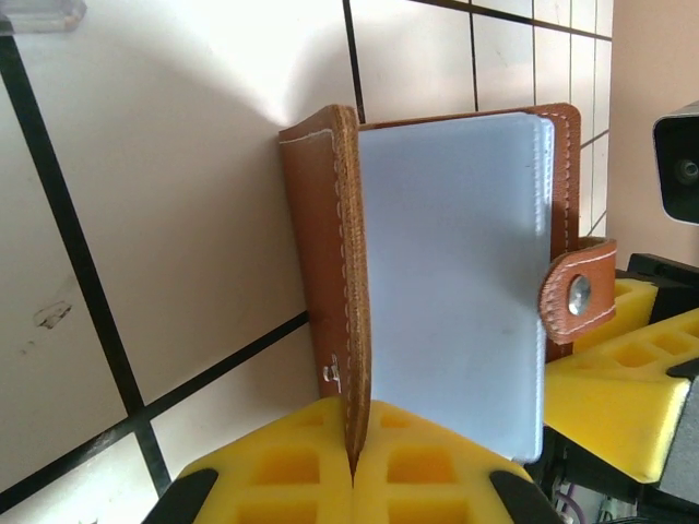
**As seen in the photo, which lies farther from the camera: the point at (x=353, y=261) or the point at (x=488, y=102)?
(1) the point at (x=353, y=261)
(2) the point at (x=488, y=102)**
2

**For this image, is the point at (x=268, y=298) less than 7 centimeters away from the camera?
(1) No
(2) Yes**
1

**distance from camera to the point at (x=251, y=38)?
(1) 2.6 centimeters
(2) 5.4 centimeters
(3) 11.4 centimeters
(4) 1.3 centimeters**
3

